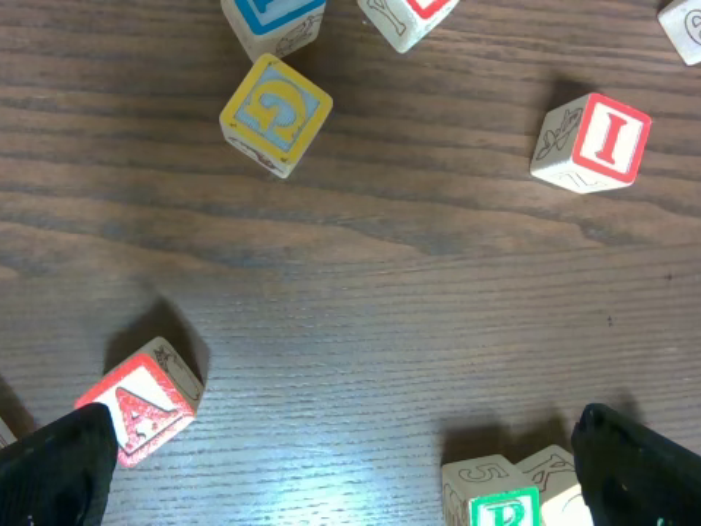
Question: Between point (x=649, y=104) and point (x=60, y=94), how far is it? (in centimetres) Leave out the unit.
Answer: 26.0

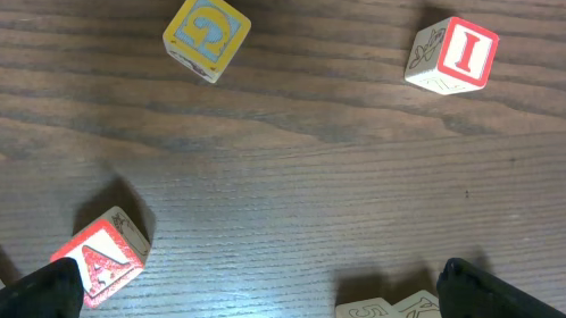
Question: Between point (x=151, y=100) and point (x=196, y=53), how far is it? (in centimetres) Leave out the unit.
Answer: 4.2

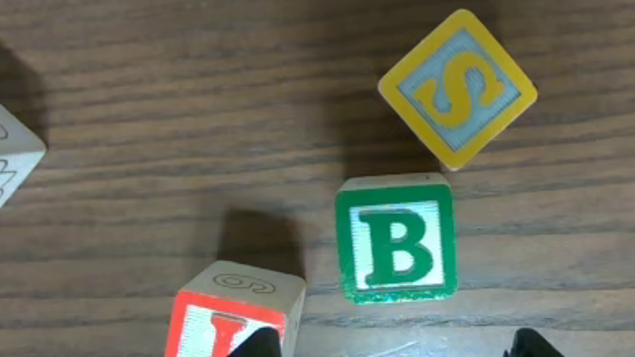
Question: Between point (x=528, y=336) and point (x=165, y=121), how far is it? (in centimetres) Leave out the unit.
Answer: 12.7

